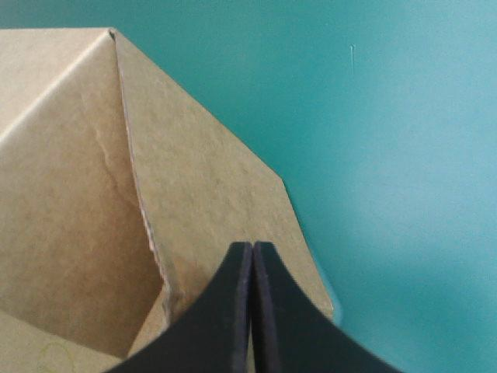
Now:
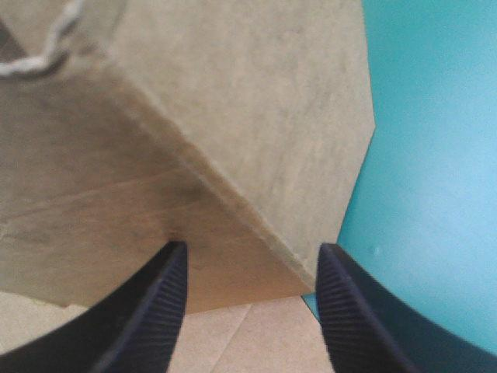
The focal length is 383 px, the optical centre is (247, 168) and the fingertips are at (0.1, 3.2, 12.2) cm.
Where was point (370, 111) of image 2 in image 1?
[272, 174]
